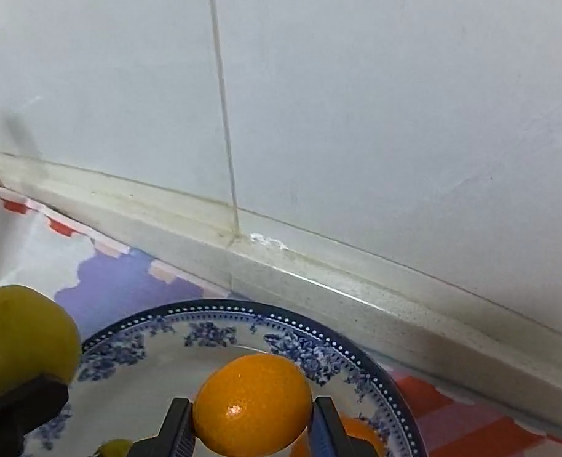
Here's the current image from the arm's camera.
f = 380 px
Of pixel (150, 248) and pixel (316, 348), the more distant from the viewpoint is pixel (150, 248).
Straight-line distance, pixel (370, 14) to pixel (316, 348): 16.2 cm.
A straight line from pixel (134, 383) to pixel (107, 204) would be 13.1 cm long.
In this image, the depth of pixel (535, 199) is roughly 12.3 cm.
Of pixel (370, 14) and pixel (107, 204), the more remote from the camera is pixel (107, 204).
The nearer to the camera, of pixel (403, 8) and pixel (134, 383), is pixel (403, 8).
